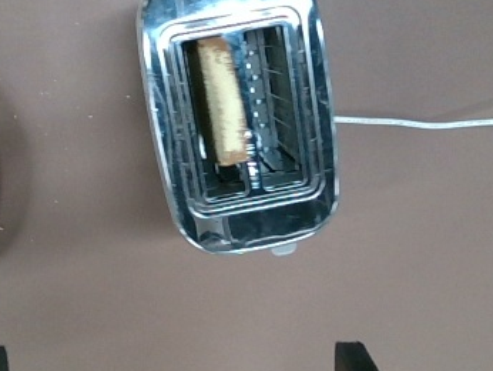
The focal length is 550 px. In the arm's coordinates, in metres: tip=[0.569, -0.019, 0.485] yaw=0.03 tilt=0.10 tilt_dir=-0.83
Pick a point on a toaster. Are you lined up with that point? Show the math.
Toaster: pixel (238, 124)
Where the gripper would land: (169, 152)
Gap right in the image ≈ 0.059 m
Gap up in the image ≈ 0.023 m
Image right, in the arm's axes = (cos(yaw), sin(yaw)) = (cos(0.03), sin(0.03)) = (1.000, 0.030)
Image up, in the arm's axes = (-sin(yaw), cos(yaw)) = (-0.030, 1.000)
Move = gap right × image right + gap up × image up = 0.059 × (1.000, 0.030) + 0.023 × (-0.030, 1.000) = (0.058, 0.025) m
Goal = tip + move = (0.569, -0.019) + (0.058, 0.025) = (0.627, 0.006) m
Distance to move = √(0.058² + 0.025²) = 0.063 m
Lined up (within 0.02 m)? 0.063 ≥ 0.02, so no
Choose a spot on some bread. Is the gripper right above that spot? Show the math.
Bread: pixel (222, 102)
Where the gripper would land: (169, 152)
Gap right in the image ≈ 0.045 m
Gap up in the image ≈ 0.043 m
Image right, in the arm's axes = (cos(yaw), sin(yaw)) = (cos(0.03), sin(0.03)) = (1.000, 0.030)
Image up, in the arm's axes = (-sin(yaw), cos(yaw)) = (-0.030, 1.000)
Move = gap right × image right + gap up × image up = 0.045 × (1.000, 0.030) + 0.043 × (-0.030, 1.000) = (0.044, 0.044) m
Goal = tip + move = (0.569, -0.019) + (0.044, 0.044) = (0.613, 0.025) m
Distance to move = √(0.044² + 0.044²) = 0.062 m
Lined up (within 0.02 m)? 0.062 ≥ 0.02, so no
